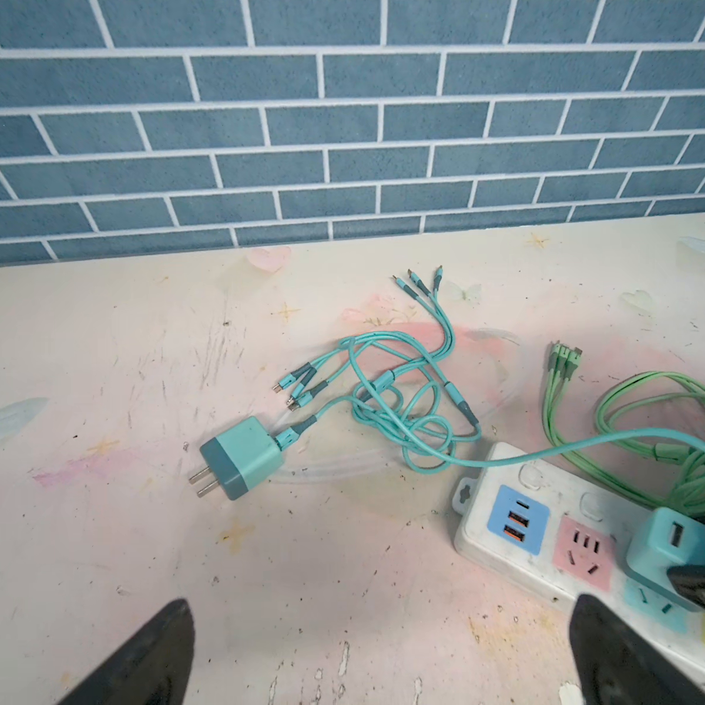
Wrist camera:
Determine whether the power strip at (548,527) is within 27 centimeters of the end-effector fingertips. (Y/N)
Y.
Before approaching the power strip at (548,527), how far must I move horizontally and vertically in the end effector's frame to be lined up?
10.7 centimeters to the right and 9.4 centimeters down.
